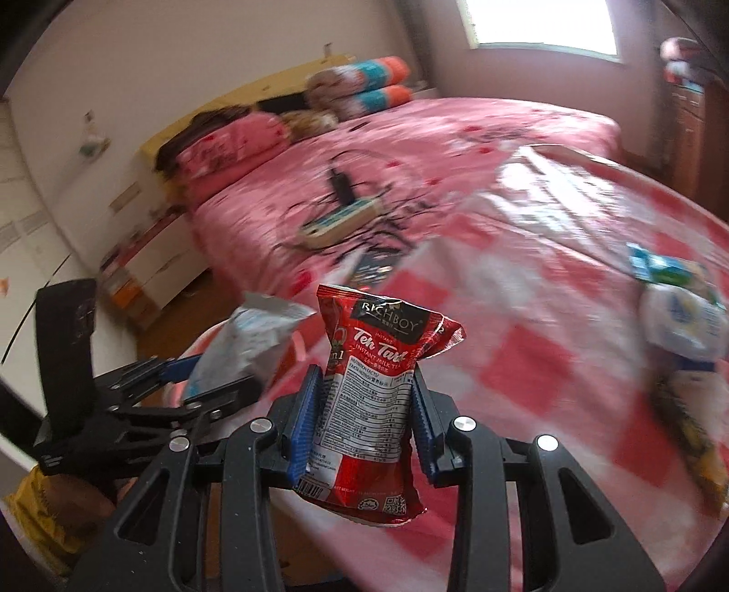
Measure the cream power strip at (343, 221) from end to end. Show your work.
Physical size ~ 18.3 cm
Opposite edges: (299, 244), (381, 203)
Size in pixels = sqrt((381 - 299)**2 + (244 - 203)**2) = 92 px
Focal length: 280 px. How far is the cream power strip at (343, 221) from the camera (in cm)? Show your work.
Distance = focal length * physical size / size in pixels = 280 * 18.3 / 92 = 55.7 cm
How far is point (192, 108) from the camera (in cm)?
134.3
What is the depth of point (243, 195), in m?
1.043
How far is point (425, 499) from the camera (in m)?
0.130
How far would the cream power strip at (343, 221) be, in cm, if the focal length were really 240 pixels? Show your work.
Distance = focal length * physical size / size in pixels = 240 * 18.3 / 92 = 47.7 cm
